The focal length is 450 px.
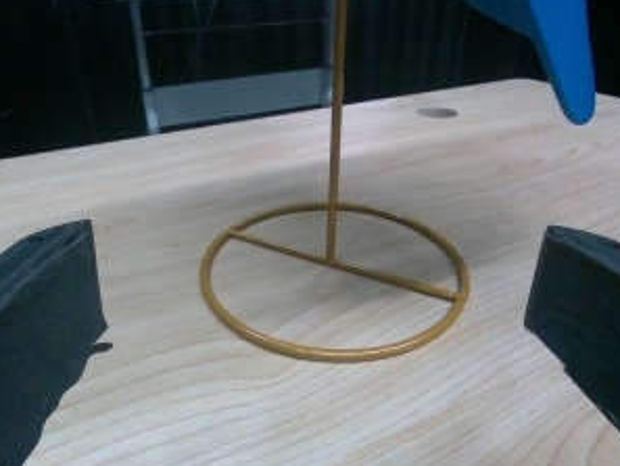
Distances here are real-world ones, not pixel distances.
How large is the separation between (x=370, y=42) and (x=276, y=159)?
2.137 metres

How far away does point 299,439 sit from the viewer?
0.181m

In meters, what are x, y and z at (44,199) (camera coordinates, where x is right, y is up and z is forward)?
(-0.224, 0.028, 0.363)

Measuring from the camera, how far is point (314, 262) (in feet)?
0.946

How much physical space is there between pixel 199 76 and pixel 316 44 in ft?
1.834

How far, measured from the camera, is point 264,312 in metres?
0.245

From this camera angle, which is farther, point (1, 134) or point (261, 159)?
point (1, 134)

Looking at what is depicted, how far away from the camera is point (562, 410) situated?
0.197m

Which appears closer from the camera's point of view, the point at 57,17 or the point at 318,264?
the point at 318,264

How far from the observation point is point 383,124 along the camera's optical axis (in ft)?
1.764

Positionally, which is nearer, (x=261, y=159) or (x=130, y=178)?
(x=130, y=178)

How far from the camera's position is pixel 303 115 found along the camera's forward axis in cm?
56.9

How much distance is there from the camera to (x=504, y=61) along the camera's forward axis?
149.8 cm

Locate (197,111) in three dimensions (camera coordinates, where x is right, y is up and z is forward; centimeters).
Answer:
(-44.9, 48.1, 176.0)

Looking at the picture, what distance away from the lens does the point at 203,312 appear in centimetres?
24.5

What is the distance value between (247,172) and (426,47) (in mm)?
2363

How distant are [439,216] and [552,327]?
0.853 feet
